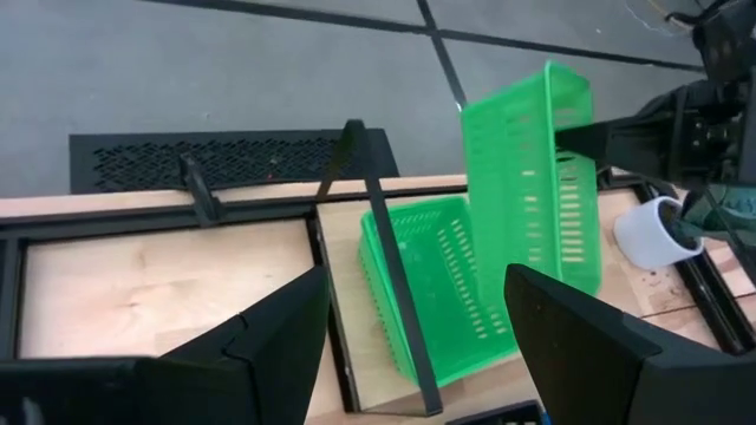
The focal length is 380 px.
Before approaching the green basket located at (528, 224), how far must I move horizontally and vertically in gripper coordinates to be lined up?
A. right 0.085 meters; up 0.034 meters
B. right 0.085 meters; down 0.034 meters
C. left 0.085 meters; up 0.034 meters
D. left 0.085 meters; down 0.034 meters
B. right 0.085 meters; down 0.034 meters
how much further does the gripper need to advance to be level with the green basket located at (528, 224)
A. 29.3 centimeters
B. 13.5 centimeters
B. 13.5 centimeters
